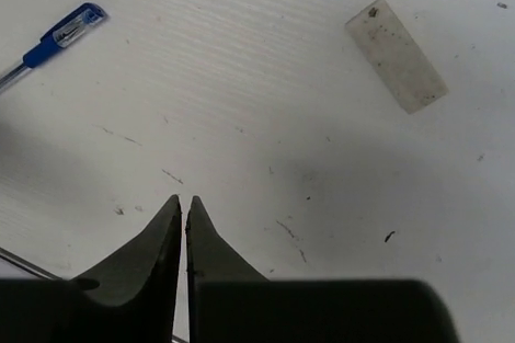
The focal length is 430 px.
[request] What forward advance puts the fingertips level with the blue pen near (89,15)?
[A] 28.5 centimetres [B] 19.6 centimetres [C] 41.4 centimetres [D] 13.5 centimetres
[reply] D
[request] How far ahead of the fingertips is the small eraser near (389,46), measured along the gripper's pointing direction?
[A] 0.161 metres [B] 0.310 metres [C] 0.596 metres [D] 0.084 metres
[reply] D
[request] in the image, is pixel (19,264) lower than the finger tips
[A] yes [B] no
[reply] A
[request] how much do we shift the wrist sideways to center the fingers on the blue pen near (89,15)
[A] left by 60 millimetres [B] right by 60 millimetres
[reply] A
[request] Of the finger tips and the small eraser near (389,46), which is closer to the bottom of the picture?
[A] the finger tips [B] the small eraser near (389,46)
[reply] A
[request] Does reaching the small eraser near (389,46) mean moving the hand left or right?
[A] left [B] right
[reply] B
